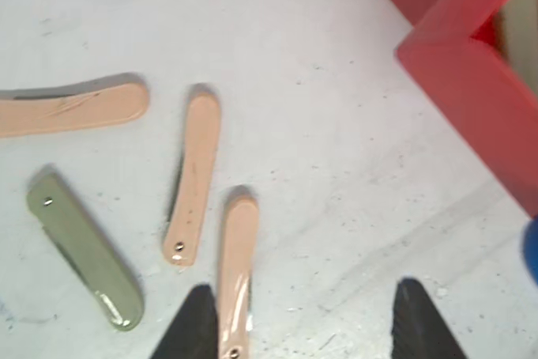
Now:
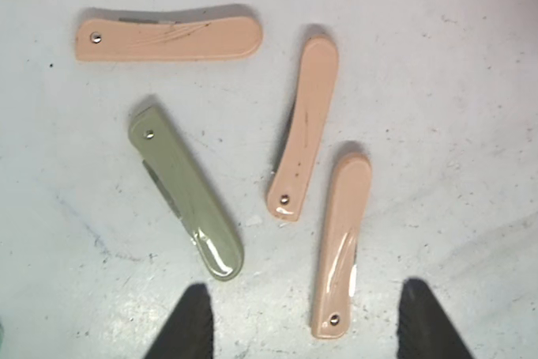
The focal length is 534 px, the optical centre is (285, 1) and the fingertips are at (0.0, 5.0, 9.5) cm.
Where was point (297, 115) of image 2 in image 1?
[186, 167]
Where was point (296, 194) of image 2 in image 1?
[190, 241]
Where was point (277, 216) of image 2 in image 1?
[174, 263]
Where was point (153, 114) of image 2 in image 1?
[51, 182]
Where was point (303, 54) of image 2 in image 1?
[189, 111]
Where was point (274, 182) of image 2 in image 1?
[169, 231]
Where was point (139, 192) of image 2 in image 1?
[41, 257]
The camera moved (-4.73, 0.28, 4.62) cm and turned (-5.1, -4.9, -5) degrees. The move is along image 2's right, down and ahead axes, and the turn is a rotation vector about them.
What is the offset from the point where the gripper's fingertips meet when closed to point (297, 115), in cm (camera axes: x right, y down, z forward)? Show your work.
Same point in image 1: (186, 167)
Lens distortion: small
With the camera's turn undone = (186, 167) rotated by (5.1, 4.9, 5) degrees = (223, 108)
Disparity in x = 223 - 297 = -74 px
Pixels from centre = 223 - 285 = -62 px
Depth = (focal length * move right - pixels from centre * move ahead) / disparity = (534 * (-4.73) - (-62) * 4.62) / (-74) = (-2525.82 - (-286.44)) / (-74) = -2239.38 / (-74) = 30.3 cm
Right of the camera ~ 0.7 cm
Down from the camera ~ 6.0 cm
Offset = (right, down, depth) - fingertips = (0.7, 6.0, 30.3) - (0.0, 5.0, 9.5) = (0.7, 1.0, 20.8) cm
If I closed now, would that point be between the fingertips? no
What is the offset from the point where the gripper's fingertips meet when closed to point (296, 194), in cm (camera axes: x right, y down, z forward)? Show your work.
Same point in image 1: (190, 241)
Lens distortion: small
With the camera's turn undone = (190, 241) rotated by (5.1, 4.9, 5) degrees = (221, 177)
Disparity in x = 221 - 296 = -75 px
Pixels from centre = 221 - 285 = -64 px
Depth = (focal length * move right - pixels from centre * move ahead) / disparity = (534 * (-4.73) - (-64) * 4.62) / (-75) = (-2525.82 - (-295.68)) / (-75) = -2230.14 / (-75) = 29.7 cm
Right of the camera ~ 0.6 cm
Down from the camera ~ 10.1 cm
Offset = (right, down, depth) - fingertips = (0.6, 10.1, 29.7) - (0.0, 5.0, 9.5) = (0.6, 5.1, 20.2) cm
If I closed now, would that point be between the fingertips? no
